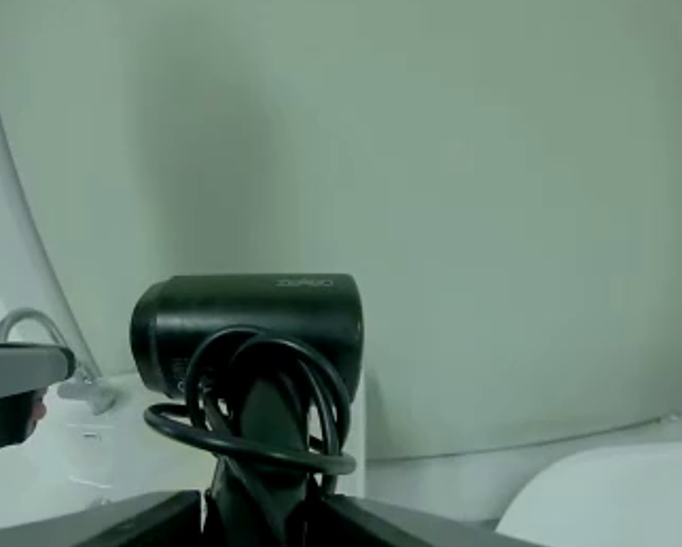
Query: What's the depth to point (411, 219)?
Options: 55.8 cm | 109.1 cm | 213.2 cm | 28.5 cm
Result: 55.8 cm
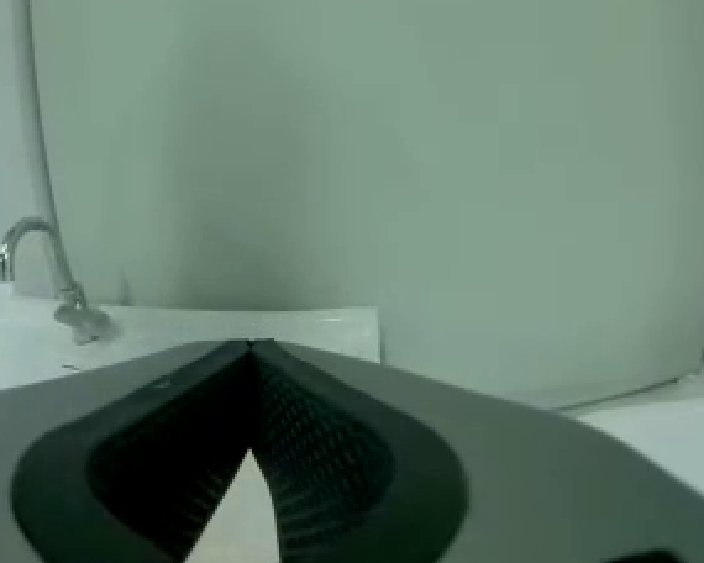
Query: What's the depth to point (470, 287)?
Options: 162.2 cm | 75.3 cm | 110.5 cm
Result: 75.3 cm
